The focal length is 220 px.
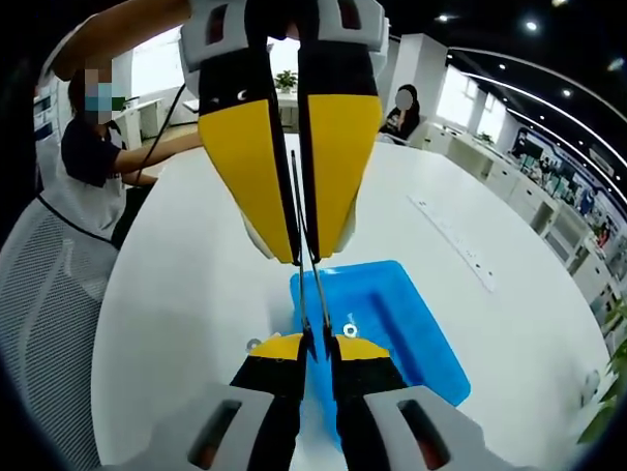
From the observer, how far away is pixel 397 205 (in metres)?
0.435

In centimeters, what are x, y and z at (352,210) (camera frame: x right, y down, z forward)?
(1.1, -0.7, 6.0)

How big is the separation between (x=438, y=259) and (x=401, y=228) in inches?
3.45

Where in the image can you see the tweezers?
[302,287]

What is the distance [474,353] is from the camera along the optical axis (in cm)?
19.1

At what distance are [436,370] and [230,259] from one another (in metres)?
0.268

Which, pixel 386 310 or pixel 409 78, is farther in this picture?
pixel 409 78

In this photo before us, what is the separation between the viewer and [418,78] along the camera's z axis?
3.022 m

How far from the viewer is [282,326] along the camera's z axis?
21.0cm

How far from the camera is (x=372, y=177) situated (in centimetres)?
52.6

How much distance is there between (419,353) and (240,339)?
18.0 cm

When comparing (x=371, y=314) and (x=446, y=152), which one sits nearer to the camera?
(x=371, y=314)

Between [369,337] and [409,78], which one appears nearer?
[369,337]

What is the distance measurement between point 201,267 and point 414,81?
4.560m

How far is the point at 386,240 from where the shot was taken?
1.112ft

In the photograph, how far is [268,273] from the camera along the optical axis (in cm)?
26.0

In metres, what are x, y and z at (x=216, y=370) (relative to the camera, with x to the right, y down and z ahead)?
(-0.091, 0.124, 0.161)

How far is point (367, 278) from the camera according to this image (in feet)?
0.760
